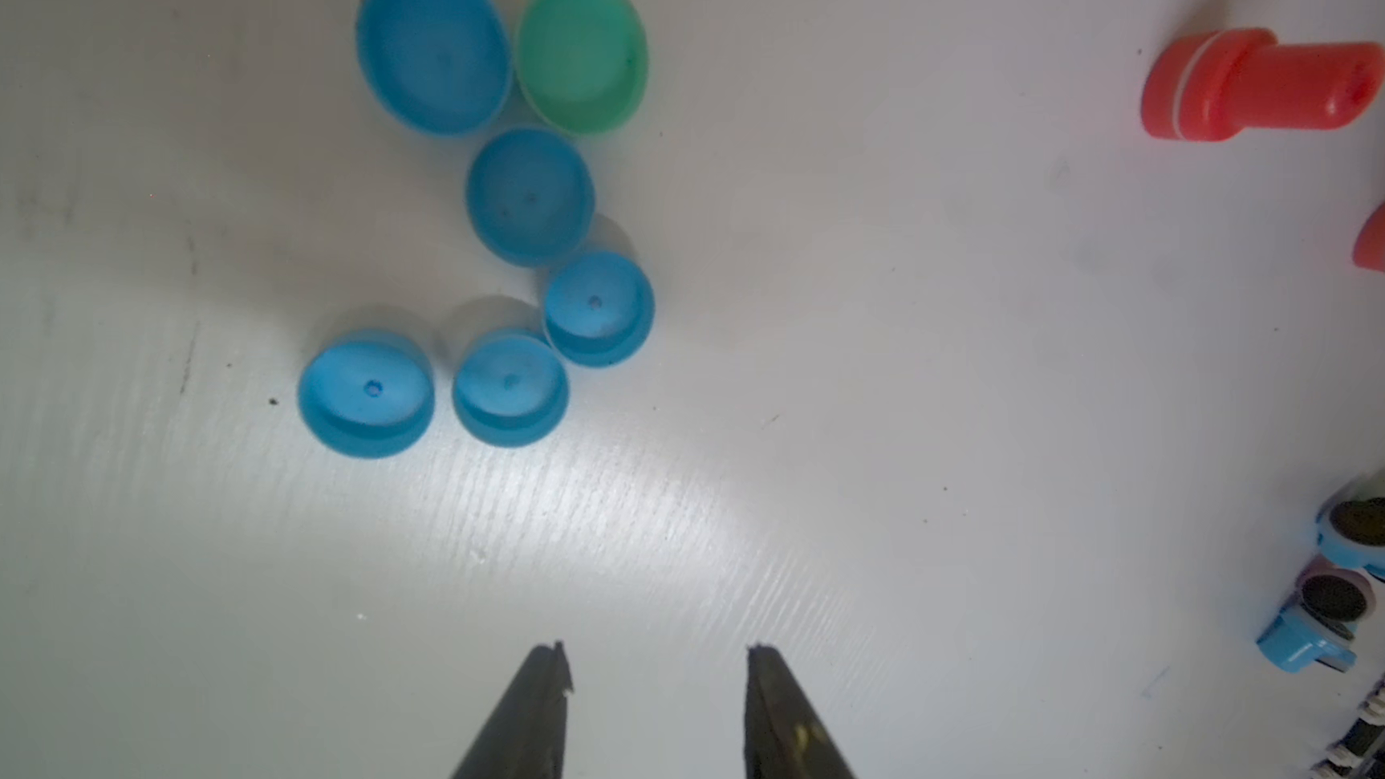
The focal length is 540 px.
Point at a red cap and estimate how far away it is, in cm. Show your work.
Location: (1228, 83)
Edge pixels: (1258, 28), (1268, 127)
Apparent size = √((1268 - 1258)² + (127 - 28)²) = 100 px
Physical size ≈ 2.4 cm
Distance = focal length × physical size / apparent size = 540 × 2.4 / 100 = 13.0 cm
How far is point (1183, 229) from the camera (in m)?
0.18
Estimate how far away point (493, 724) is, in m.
0.07
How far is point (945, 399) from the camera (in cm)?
17.5
